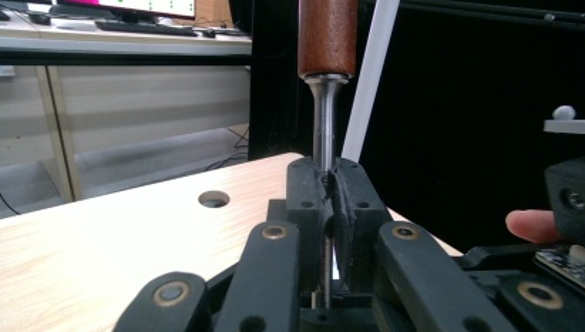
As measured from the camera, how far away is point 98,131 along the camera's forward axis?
1.35 meters

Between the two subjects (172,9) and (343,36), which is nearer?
(343,36)

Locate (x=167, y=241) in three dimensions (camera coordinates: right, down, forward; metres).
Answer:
(-0.162, 0.097, 0.399)

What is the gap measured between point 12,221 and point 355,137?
17.17 inches

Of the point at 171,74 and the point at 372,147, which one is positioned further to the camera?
the point at 171,74

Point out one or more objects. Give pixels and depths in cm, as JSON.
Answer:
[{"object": "steel rod", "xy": [323, 136], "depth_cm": 11.3}]

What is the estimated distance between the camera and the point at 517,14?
2.538 ft

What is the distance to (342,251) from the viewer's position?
3.32 inches

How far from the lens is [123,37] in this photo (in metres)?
1.22

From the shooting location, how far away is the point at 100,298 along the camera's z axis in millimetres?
314

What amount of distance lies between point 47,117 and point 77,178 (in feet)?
0.99

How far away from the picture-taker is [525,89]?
30.69 inches

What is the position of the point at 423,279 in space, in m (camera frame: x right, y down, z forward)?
(0.024, 0.021, 0.057)

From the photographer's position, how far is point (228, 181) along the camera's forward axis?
0.55 metres

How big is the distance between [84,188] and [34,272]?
1.36m

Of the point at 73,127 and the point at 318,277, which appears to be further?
the point at 73,127

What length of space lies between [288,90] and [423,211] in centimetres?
79.9

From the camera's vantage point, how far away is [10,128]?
3.676 feet
